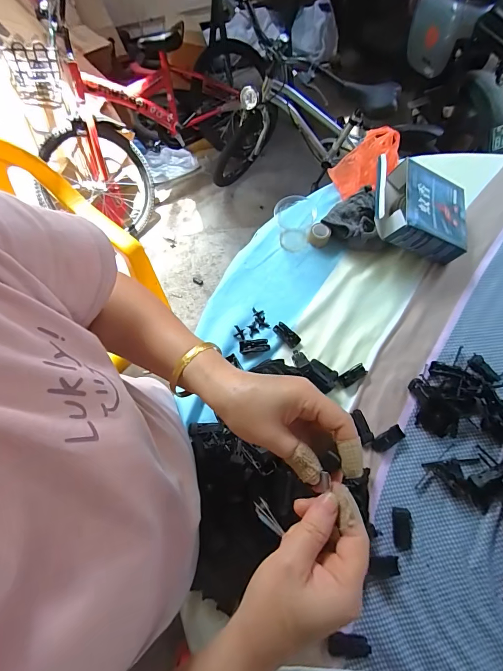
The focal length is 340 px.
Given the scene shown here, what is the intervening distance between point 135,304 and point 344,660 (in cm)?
47.5

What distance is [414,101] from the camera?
5.881 feet

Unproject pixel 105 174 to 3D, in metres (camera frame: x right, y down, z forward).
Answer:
(-0.658, -0.725, 1.530)

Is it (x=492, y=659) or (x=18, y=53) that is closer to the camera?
(x=492, y=659)

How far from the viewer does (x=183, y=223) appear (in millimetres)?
1784

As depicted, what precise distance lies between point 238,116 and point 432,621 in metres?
2.088

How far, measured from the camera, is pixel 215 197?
5.972 feet

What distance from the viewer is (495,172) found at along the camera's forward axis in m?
0.711

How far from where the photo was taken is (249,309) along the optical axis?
0.579m

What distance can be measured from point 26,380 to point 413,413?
1.649ft

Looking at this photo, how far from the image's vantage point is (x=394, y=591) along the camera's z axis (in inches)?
16.96

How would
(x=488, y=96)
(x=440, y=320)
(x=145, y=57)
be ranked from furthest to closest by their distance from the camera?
(x=145, y=57)
(x=488, y=96)
(x=440, y=320)

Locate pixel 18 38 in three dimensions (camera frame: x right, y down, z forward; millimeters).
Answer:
(-901, -1148, 1317)

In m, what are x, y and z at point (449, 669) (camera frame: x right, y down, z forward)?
(0.233, 0.394, 0.401)

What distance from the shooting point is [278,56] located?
3.908 ft

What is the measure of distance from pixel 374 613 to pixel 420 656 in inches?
2.45

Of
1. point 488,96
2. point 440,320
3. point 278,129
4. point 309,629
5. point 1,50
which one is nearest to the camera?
point 309,629

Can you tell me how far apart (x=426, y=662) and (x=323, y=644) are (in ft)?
0.398

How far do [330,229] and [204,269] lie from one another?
3.565ft

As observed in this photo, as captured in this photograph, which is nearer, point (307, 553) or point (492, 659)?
point (307, 553)

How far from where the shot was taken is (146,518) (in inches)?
8.66

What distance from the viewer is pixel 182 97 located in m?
2.053

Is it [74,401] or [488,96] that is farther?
[488,96]
